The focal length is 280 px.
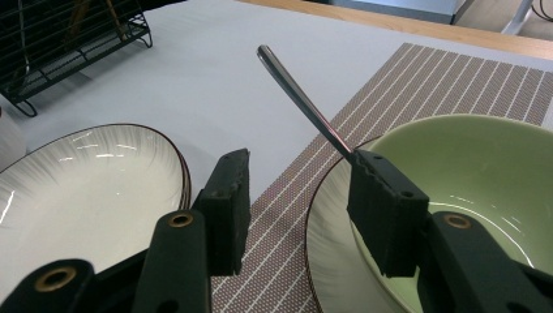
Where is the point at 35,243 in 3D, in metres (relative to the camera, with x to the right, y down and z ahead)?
(-0.185, 0.067, 0.217)

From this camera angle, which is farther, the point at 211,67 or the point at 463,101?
the point at 211,67

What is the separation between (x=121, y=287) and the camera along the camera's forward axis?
6.4cm

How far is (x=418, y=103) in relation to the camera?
0.274 meters

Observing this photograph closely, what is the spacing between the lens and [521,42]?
34.1 centimetres

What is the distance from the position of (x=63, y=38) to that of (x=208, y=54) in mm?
202

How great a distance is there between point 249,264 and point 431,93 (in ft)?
0.779

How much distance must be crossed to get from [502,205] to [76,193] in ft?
1.043

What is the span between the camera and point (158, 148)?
24.1 centimetres

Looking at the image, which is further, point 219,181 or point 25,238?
point 25,238

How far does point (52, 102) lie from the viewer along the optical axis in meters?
0.376

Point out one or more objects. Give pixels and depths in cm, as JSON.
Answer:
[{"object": "green bowl", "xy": [484, 189], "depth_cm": 17.1}]

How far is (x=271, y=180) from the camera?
23.9 cm

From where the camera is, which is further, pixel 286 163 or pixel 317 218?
pixel 286 163

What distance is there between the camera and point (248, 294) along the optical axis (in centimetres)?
18.2

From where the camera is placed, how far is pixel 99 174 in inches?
10.00

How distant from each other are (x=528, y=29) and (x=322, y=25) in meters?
1.625

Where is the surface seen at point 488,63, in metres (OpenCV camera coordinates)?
(0.227, -0.099, 0.298)
